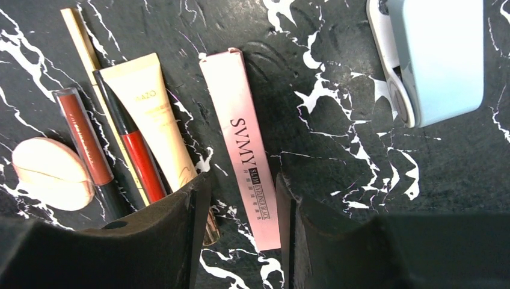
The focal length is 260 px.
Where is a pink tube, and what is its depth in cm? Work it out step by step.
Pixel: (243, 145)
Edges: (229, 156), (263, 145)
Span in pixels = sqrt((263 - 229)**2 + (156 - 145)**2) = 36 px
Actual span ~ 2.0 cm
Depth = focal length * actual span / span in pixels = 260 * 2.0 / 36 = 14.4 cm
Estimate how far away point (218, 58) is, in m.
0.125
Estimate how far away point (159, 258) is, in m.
0.068
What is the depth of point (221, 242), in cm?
20.2
